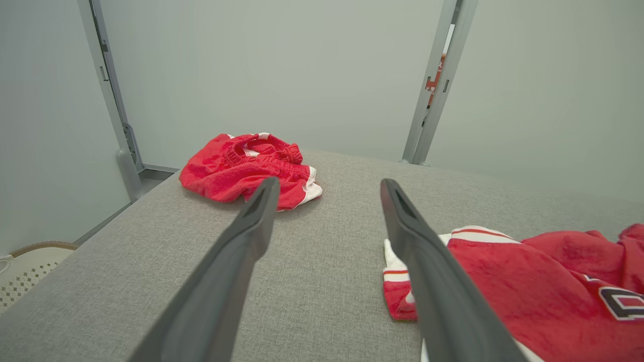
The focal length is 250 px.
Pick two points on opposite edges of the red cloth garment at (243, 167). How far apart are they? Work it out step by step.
Physical span ≈ 18.7 cm
Opposite edges: (189, 160), (315, 177)
Span in pixels = √((315 − 189)² + (177 − 160)²) = 127 px
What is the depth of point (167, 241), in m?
0.264
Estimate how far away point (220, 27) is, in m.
0.680
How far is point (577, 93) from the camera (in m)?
0.638
